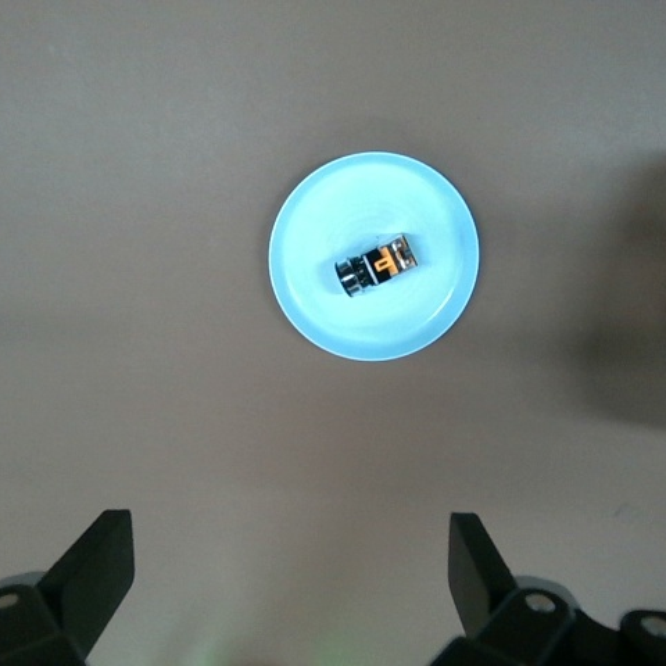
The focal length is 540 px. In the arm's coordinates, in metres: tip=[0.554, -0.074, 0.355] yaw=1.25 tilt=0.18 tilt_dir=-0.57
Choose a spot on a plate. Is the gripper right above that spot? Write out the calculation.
Plate: at (328, 312)
Where the gripper would land: (330, 308)
Offset right in the picture ≈ -0.002 m
Offset up in the picture ≈ -0.005 m
Picture right, in the arm's axes = (cos(yaw), sin(yaw)) = (cos(1.25), sin(1.25)) = (0.315, 0.949)
Picture up, in the arm's axes = (-sin(yaw), cos(yaw)) = (-0.949, 0.315)
Move = offset right × picture right + offset up × picture up = -0.002 × (0.315, 0.949) + (-0.005) × (-0.949, 0.315) = (0.004, -0.003) m
Goal = tip + move = (0.554, -0.074) + (0.004, -0.003) = (0.558, -0.077) m
Length of the move = √(0.004² + (-0.003)²) = 0.005 m
Lined up (within 0.02 m)? 0.005 < 0.02, so yes
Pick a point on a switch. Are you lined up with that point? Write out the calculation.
Switch: at (376, 267)
Where the gripper would land: (330, 308)
Offset right in the picture ≈ 0.041 m
Offset up in the picture ≈ 0.043 m
Picture right, in the arm's axes = (cos(yaw), sin(yaw)) = (cos(1.25), sin(1.25)) = (0.315, 0.949)
Picture up, in the arm's axes = (-sin(yaw), cos(yaw)) = (-0.949, 0.315)
Move = offset right × picture right + offset up × picture up = 0.041 × (0.315, 0.949) + 0.043 × (-0.949, 0.315) = (-0.028, 0.052) m
Goal = tip + move = (0.554, -0.074) + (-0.028, 0.052) = (0.526, -0.022) m
Length of the move = √((-0.028)² + 0.052²) = 0.059 m
Lined up (within 0.02 m)? 0.059 ≥ 0.02, so no
